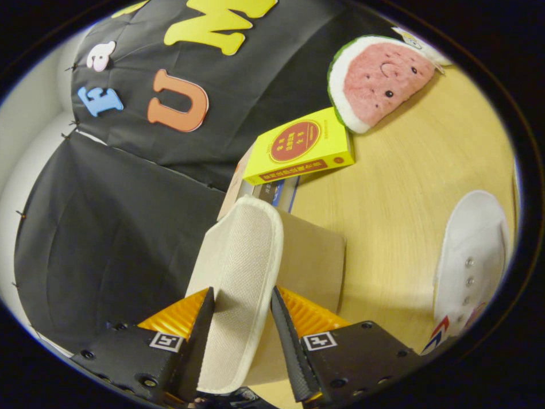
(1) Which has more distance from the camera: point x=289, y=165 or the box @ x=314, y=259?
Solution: Point x=289, y=165
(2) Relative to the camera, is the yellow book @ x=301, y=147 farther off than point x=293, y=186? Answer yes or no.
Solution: No
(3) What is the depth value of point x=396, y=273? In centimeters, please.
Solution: 16.8 cm
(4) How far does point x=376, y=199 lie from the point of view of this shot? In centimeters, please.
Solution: 24.9 cm
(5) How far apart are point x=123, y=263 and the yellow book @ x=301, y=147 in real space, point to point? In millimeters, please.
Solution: 1090 mm
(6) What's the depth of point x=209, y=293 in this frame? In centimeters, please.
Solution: 12.3 cm
